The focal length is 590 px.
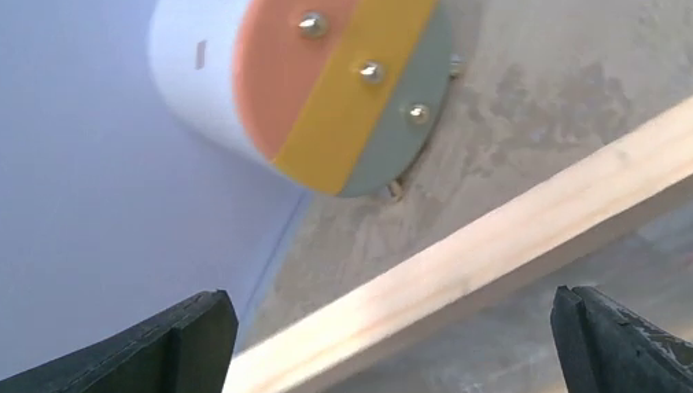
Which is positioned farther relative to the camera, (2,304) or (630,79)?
(2,304)

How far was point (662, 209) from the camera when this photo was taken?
0.157 m

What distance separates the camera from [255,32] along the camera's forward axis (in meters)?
0.458

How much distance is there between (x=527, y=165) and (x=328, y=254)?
0.805 feet

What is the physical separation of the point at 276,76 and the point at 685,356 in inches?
16.56

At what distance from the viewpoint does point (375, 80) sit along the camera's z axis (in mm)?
527

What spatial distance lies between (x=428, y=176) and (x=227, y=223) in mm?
235

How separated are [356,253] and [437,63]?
0.715ft

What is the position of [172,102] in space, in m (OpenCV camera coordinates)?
(-0.162, -0.089, 0.587)

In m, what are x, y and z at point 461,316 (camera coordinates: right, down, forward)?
(0.037, 0.038, 0.186)

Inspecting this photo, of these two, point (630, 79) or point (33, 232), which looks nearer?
point (630, 79)

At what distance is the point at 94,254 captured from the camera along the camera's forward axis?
600 mm

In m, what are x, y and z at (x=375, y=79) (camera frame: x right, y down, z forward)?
(0.028, -0.104, 0.527)

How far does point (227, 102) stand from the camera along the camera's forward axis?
484 millimetres

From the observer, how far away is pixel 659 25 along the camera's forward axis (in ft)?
1.670

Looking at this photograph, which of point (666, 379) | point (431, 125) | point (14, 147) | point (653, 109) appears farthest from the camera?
point (431, 125)

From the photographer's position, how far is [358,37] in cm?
51.3

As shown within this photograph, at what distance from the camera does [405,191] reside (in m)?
0.630

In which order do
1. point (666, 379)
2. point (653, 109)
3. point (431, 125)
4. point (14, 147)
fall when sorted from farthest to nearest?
point (431, 125) > point (14, 147) > point (653, 109) > point (666, 379)

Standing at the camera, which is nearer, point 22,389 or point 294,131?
point 22,389

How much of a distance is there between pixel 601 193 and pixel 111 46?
0.505m

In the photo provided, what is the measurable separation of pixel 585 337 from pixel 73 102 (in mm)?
527

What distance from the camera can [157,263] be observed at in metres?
0.645
